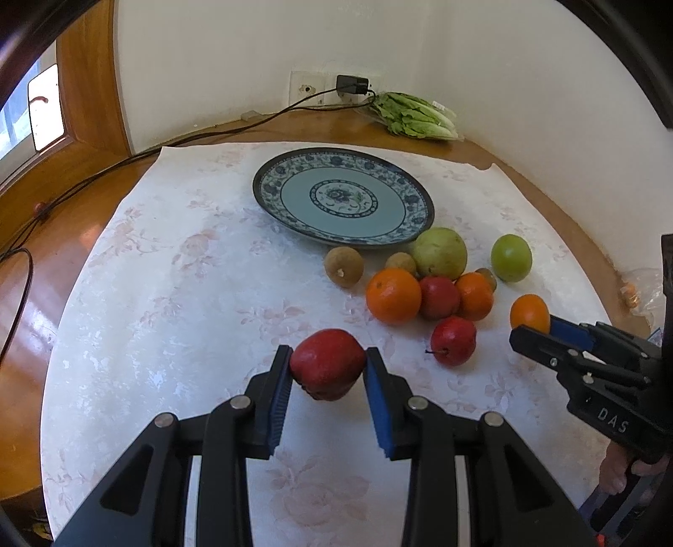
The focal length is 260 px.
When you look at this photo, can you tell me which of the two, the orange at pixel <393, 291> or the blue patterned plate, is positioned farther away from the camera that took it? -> The blue patterned plate
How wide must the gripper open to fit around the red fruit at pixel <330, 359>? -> Roughly 3.1 centimeters
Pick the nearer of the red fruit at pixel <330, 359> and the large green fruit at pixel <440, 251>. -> The red fruit
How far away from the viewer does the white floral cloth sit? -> Roughly 16.5 centimeters
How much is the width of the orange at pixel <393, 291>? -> Roughly 3.5 centimeters
